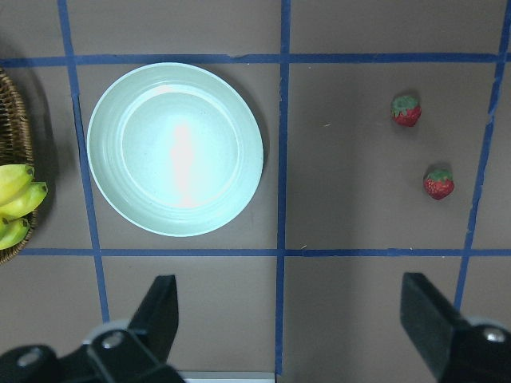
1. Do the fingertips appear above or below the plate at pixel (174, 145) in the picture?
below
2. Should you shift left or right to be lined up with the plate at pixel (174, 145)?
left
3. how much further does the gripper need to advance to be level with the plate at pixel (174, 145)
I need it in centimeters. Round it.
29
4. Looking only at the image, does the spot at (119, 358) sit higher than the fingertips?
no
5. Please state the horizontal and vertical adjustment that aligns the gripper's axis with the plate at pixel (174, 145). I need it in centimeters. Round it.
12 left, 3 up
